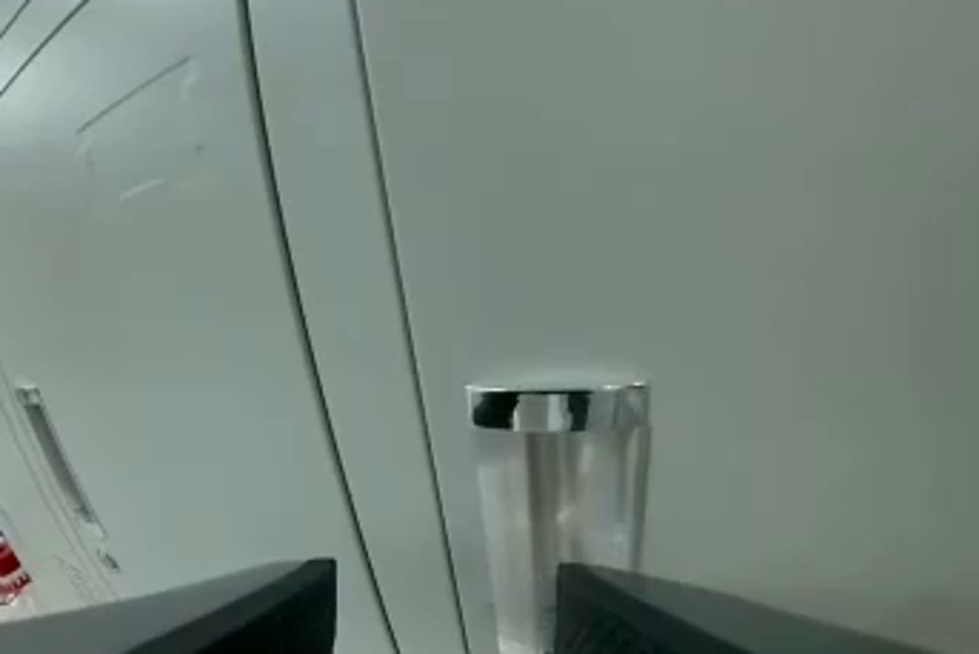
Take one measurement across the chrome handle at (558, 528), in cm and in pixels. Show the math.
True span ≈ 4.3 cm
Edge pixels: (483, 530), (640, 526)
Apparent span = sqrt((640 - 483)^2 + (530 - 526)^2) = 157 px
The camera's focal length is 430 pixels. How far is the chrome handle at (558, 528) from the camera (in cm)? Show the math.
Depth = focal length * true span / apparent span = 430 * 4.3 / 157 = 11.8 cm
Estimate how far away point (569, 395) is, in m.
0.099
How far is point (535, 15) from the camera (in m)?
0.072
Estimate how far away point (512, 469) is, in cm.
11.1
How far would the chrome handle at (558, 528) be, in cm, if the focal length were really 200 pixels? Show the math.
Depth = focal length * true span / apparent span = 200 * 4.3 / 157 = 5.5 cm
